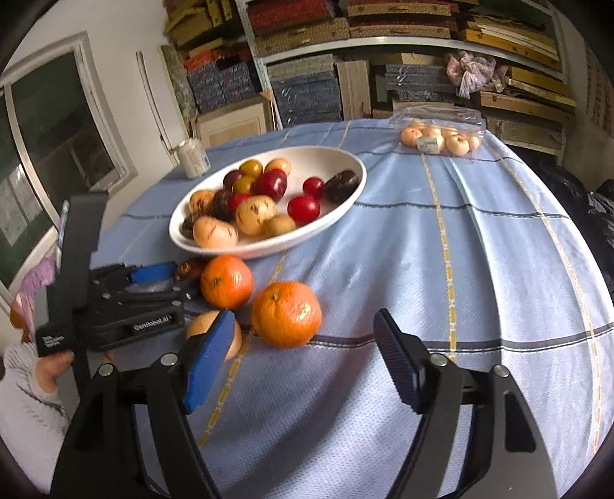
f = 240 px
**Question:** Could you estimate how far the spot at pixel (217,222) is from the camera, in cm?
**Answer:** I'd estimate 21.4 centimeters.

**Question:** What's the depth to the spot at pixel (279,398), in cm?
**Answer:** The spot at pixel (279,398) sits about 13.4 centimeters away.

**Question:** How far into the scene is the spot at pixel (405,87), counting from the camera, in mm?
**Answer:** I'd say 917 millimeters.

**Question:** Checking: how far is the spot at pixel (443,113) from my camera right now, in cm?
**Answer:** Around 31.7 centimeters.

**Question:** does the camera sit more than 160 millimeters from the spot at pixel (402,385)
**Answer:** no

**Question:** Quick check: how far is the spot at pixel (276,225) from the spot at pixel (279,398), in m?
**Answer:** ~0.147 meters

